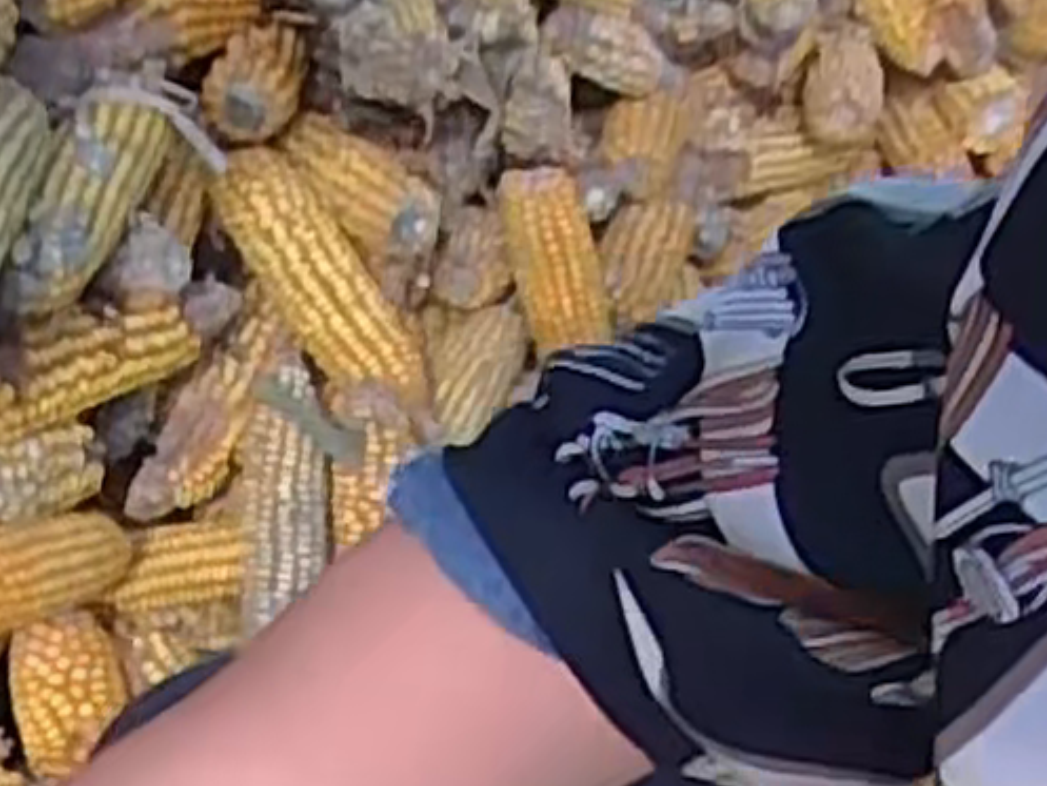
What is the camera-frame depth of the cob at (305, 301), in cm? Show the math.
Edge pixels: (228, 156), (418, 421)
True size parallel to the image plane ~ 17.0 cm
Apparent size = sqrt((418 - 228)**2 + (421 - 156)**2) = 326 px
Focal length ~ 1600 px
Distance = focal length * true size / apparent size = 1600 * 17.0 / 326 = 83.4 cm
